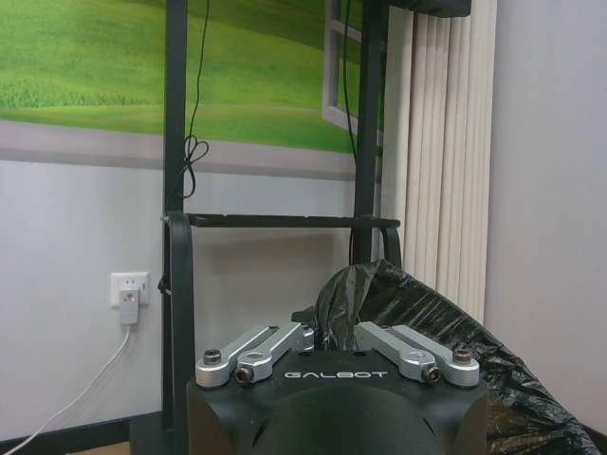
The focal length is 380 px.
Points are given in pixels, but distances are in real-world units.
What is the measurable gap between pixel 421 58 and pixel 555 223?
0.615 meters

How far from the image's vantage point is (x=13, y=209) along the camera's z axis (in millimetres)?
820

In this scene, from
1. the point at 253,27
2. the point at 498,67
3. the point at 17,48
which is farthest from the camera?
the point at 498,67

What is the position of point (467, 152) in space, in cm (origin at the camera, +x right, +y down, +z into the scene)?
(51.0, -25.3, 116.8)

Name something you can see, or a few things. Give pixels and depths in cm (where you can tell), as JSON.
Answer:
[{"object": "black bag liner", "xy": [432, 326]}, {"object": "wall socket", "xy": [128, 282], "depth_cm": 92.1}]

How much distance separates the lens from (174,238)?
725 millimetres

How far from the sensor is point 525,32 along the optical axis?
44.66 inches

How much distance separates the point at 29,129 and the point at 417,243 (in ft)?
3.353

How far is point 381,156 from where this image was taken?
119.1 cm

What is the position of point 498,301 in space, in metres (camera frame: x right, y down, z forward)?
(0.645, 0.231, 1.237)

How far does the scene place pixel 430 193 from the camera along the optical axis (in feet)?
3.675

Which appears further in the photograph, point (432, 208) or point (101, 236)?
point (432, 208)

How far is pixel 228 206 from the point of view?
102.0cm

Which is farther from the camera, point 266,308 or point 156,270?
point 266,308

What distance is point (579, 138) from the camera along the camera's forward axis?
101.3 cm

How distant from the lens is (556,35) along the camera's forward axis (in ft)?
3.473

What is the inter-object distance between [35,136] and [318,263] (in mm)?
783

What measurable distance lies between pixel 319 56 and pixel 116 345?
0.965 meters
